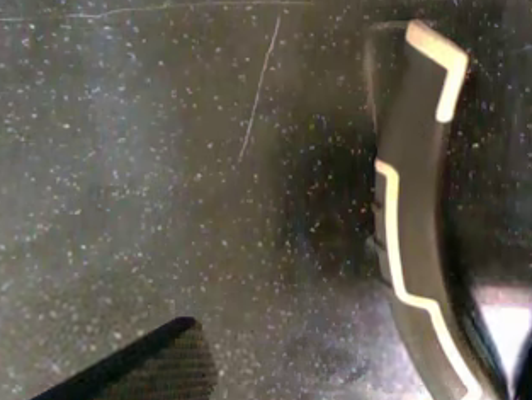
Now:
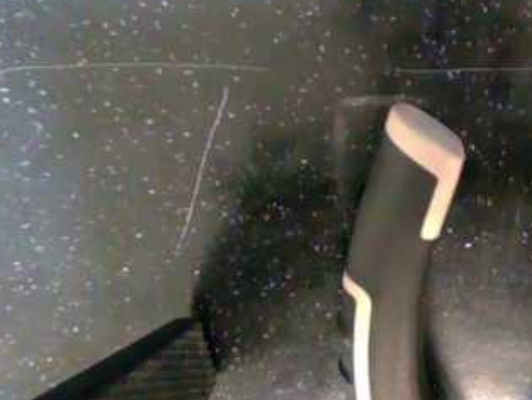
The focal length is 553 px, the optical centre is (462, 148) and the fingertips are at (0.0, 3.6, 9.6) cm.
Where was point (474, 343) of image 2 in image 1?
[485, 232]
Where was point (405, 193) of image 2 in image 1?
[422, 84]
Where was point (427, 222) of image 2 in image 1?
[440, 105]
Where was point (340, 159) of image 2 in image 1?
[370, 75]
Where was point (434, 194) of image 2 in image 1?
[445, 83]
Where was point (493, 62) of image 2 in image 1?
out of view
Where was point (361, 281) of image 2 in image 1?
[389, 160]
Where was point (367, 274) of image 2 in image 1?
[395, 155]
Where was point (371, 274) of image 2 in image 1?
[398, 154]
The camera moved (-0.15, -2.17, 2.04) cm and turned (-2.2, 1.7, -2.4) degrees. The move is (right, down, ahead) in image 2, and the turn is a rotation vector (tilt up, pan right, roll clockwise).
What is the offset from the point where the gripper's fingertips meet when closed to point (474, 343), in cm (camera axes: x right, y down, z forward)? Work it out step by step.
Same point in image 1: (485, 232)
Lens distortion: small
Corrected for the turn = (485, 232) rotated by (2.2, -1.7, 2.4) degrees = (465, 211)
Parallax in y = 211 - 343 = -132 px
Pixels from centre = 211 - 148 = 63 px
Depth = (focal length * move down - pixels from centre * move ahead) / parallax = (553 * (-2.17) - 63 * 2.04) / (-132) = (-1200.01 - 128.52) / (-132) = -1328.53 / (-132) = 10.1 cm
Right of the camera = (x - centre x) * depth / focal length = (474 - 462) * 10.1 / 553 = 0.2 cm
Down from the camera = (y - centre y) * depth / focal length = (343 - 148) * 10.1 / 553 = 3.6 cm
From the fingertips = (right, down, depth) - fingertips = (0.2, 3.6, 10.1) - (0.0, 3.6, 9.6) = (0.2, 0.0, 0.5) cm
If I closed now, would that point be between the fingertips? yes
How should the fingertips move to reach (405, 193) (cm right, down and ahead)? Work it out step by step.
Same point in image 1: (422, 84)
Lens distortion: small
Corrected for the turn = (422, 84) rotated by (2.2, -1.7, 2.4) degrees = (408, 60)
Parallax in y = 60 - 193 = -133 px
Pixels from centre = 60 - 148 = -88 px
Depth = (focal length * move down - pixels from centre * move ahead) / parallax = (553 * (-2.17) - (-88) * 2.04) / (-133) = (-1200.01 - (-179.52)) / (-133) = -1020.49 / (-133) = 7.7 cm
Right of the camera = (x - centre x) * depth / focal length = (405 - 462) * 7.7 / 553 = -0.8 cm
Down from the camera = (y - centre y) * depth / focal length = (193 - 148) * 7.7 / 553 = 0.6 cm
From the fingertips = (right, down, depth) - fingertips = (-0.8, 0.6, 7.7) - (0.0, 3.6, 9.6) = (-0.8, -3.0, -1.9) cm
If I closed now, would that point be between the fingertips? no
